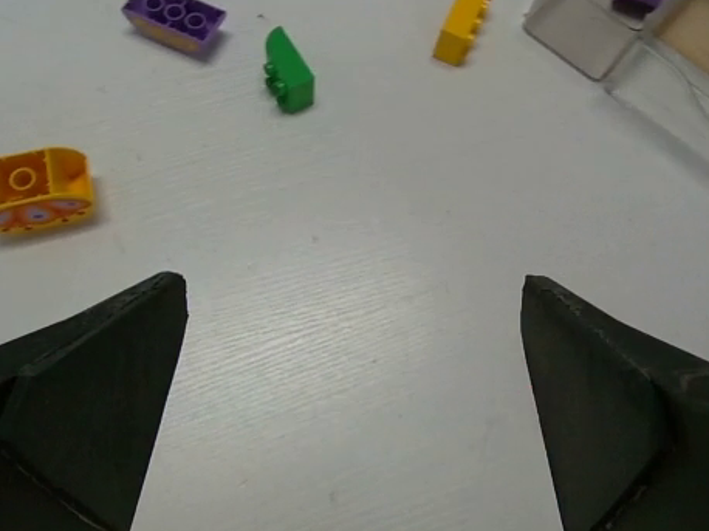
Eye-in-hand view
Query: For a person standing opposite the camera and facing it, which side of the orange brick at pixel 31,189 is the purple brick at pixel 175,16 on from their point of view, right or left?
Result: left
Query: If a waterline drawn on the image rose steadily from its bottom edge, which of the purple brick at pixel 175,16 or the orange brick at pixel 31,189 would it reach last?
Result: the purple brick
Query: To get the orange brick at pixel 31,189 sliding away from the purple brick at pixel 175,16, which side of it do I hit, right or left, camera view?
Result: right
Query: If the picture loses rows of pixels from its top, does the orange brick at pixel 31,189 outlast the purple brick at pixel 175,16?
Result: yes
